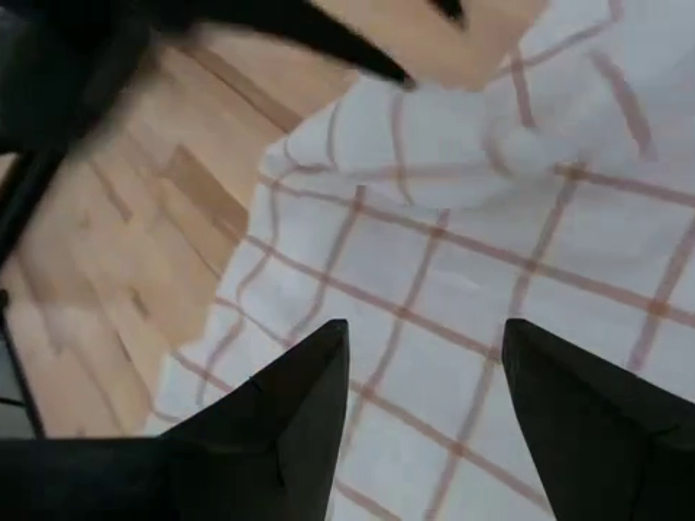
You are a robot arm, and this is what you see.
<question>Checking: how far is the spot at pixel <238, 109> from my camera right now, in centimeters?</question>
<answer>43.0 centimeters</answer>
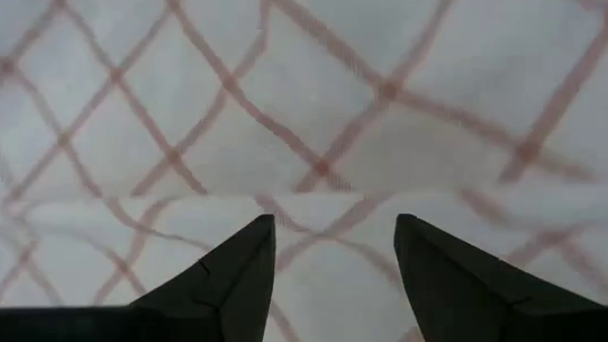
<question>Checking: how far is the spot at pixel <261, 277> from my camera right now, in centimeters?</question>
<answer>8.2 centimeters</answer>
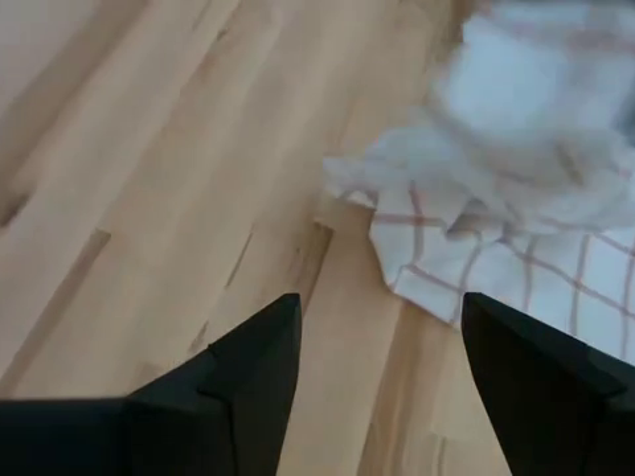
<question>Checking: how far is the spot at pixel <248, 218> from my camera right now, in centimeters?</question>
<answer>33.2 centimeters</answer>
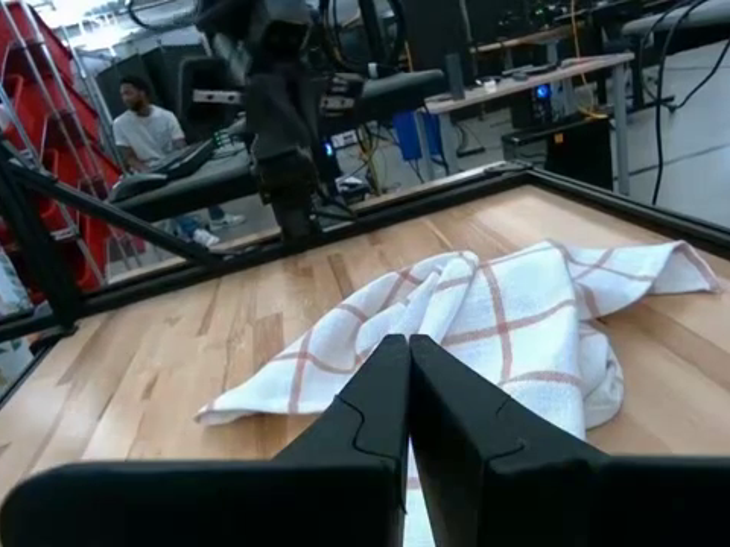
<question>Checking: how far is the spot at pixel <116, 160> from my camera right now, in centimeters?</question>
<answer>291.5 centimeters</answer>
